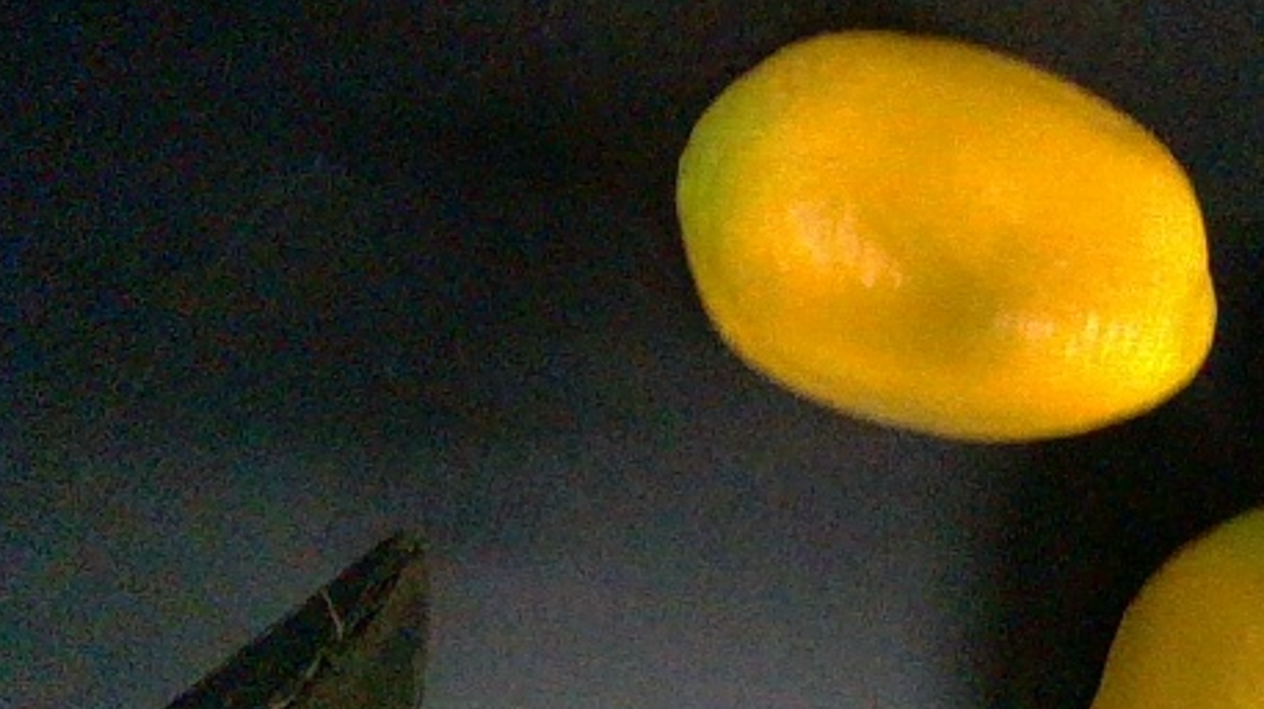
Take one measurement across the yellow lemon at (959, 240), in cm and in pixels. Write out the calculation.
Actual span: about 7.7 cm
Opposite edges: (677, 194), (1213, 283)
Span in the image = sqrt((1213 - 677)^2 + (283 - 194)^2) = 543 px
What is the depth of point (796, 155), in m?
0.144
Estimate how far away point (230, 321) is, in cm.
15.6
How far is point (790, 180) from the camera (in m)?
0.144
